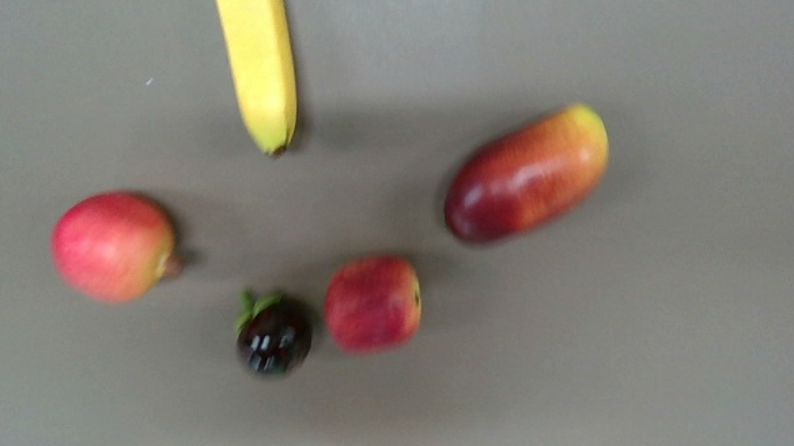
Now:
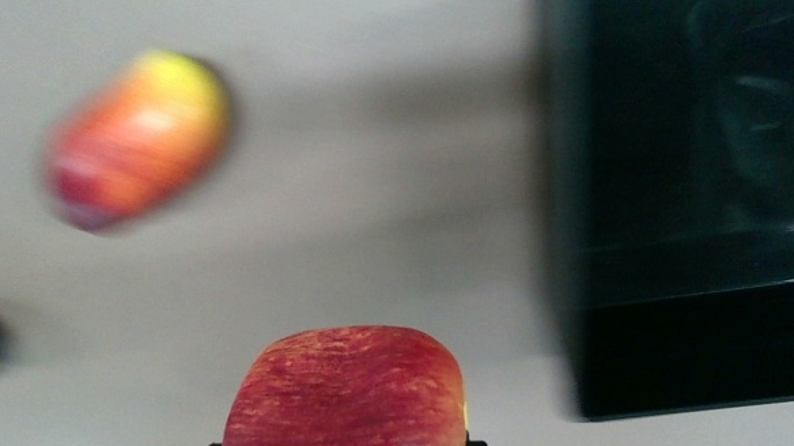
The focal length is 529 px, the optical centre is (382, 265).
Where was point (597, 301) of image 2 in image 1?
out of view
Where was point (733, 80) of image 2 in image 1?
out of view
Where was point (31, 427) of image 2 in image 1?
[294, 414]
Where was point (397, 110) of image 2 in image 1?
[726, 168]
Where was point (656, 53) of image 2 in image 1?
out of view
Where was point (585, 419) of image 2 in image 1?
out of view
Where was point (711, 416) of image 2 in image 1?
out of view
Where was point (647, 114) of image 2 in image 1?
out of view
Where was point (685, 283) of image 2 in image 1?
out of view
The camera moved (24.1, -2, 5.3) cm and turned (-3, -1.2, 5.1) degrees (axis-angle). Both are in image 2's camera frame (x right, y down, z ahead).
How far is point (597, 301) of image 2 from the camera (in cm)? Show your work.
Same point in image 1: out of view, so can't triangulate
Depth ~ 37.4 cm
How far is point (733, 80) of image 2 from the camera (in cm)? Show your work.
Same point in image 1: out of view, so can't triangulate
Depth ~ 30.4 cm
